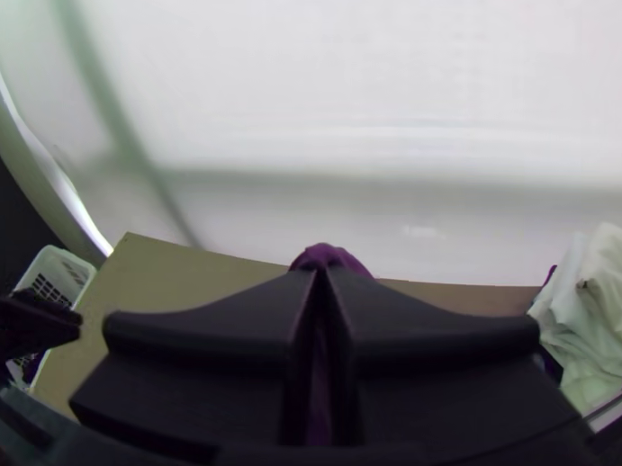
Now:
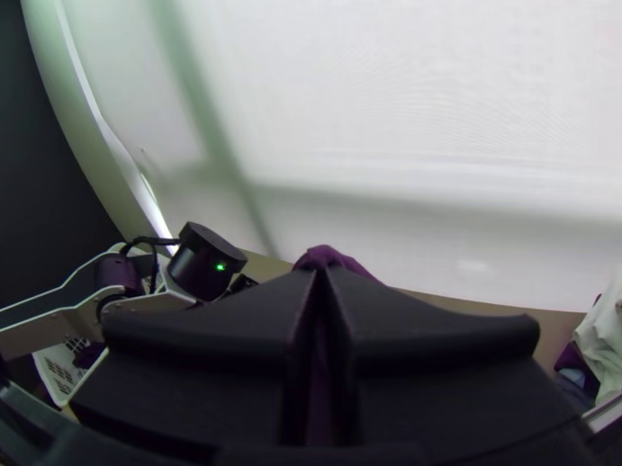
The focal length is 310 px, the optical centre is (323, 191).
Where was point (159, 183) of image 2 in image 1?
[77, 179]
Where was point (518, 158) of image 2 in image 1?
[447, 119]
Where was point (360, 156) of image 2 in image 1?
[263, 129]
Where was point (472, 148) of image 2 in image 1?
[389, 110]
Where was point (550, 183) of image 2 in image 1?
[487, 147]
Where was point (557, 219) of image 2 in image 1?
[498, 186]
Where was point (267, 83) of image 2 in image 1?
[160, 57]
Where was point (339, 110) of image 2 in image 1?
[235, 78]
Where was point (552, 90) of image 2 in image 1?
[484, 37]
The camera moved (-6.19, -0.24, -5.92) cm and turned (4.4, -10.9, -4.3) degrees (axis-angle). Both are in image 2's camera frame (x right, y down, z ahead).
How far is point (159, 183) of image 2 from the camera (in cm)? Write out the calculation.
Match in image 1: (77, 179)
Lens distortion: too large to triangulate
Estimated depth ≈ 92.6 cm
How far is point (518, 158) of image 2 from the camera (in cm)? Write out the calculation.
Match in image 1: (447, 119)
Lens distortion: too large to triangulate
Estimated depth ≈ 40.6 cm
